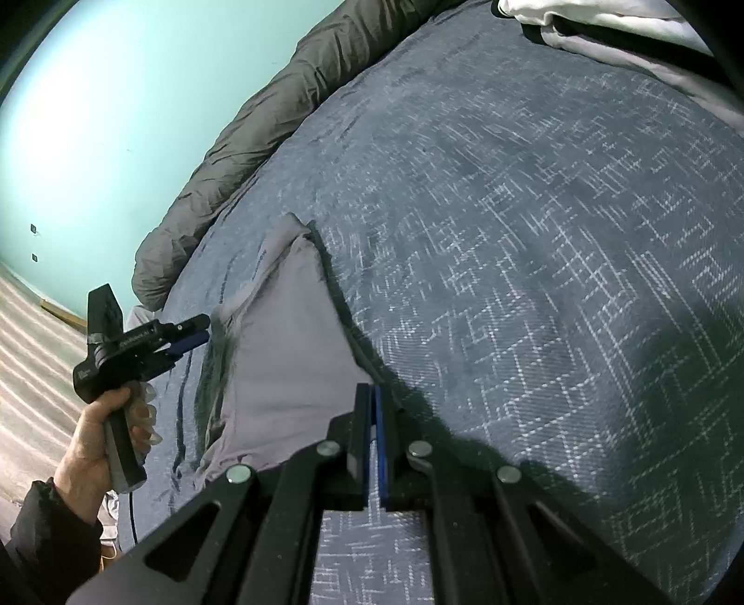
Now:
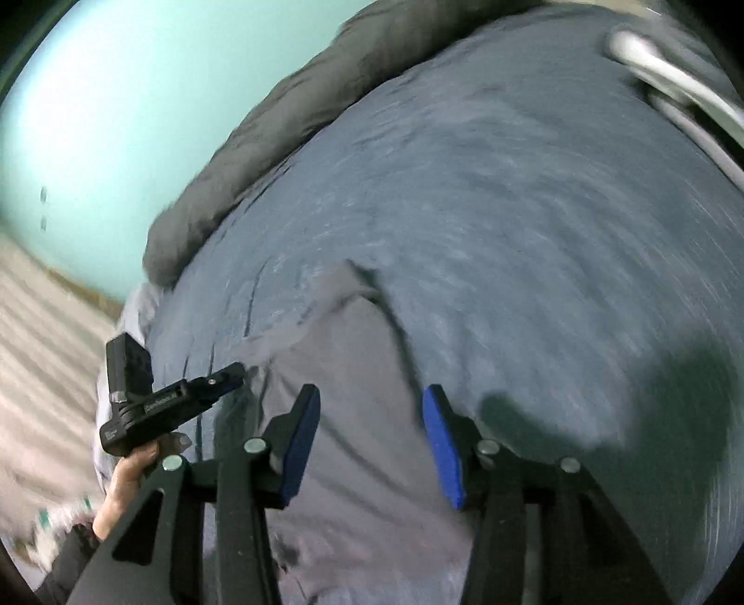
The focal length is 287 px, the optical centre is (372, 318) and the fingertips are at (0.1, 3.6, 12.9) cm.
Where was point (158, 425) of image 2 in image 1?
[129, 364]
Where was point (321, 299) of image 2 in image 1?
[270, 248]
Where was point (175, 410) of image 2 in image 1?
[146, 346]
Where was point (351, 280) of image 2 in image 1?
[294, 226]
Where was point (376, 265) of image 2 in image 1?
[314, 218]
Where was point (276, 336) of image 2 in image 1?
[240, 295]
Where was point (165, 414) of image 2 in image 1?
[137, 352]
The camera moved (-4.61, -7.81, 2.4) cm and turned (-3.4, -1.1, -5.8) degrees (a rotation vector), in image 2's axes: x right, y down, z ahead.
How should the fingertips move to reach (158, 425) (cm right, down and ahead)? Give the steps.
In image 1: (129, 364)
Lens distortion: too large to triangulate
Depth ≈ 19.5 cm
Right of the camera ≈ -19.6 cm
Down from the camera ≈ 9.8 cm
Offset = (right, down, depth) − fingertips = (-19.6, 9.8, 19.5) − (0.1, 3.6, 12.9) = (-19.7, 6.2, 6.6) cm
If I closed now, would that point be between the fingertips? no
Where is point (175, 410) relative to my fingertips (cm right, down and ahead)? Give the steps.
In image 1: (146, 346)
Lens distortion: too large to triangulate
Depth ≈ 20.3 cm
Right of the camera ≈ -17.7 cm
Down from the camera ≈ 8.2 cm
Offset = (right, down, depth) − fingertips = (-17.7, 8.2, 20.3) − (0.1, 3.6, 12.9) = (-17.8, 4.6, 7.4) cm
If I closed now, would that point be between the fingertips? no
